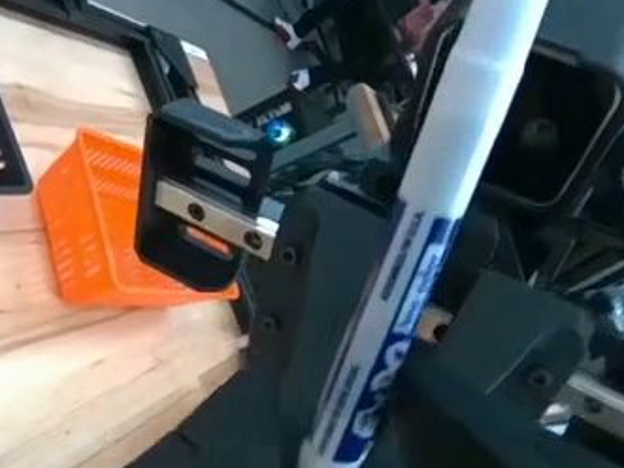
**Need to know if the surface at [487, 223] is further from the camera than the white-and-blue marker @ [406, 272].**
Yep

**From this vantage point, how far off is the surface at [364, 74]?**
372.2 centimeters

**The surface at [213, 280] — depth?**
20.2 centimeters

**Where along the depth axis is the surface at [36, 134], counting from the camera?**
43.3 centimeters

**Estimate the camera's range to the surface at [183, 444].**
6.9 centimeters

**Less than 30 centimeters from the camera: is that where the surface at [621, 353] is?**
Yep

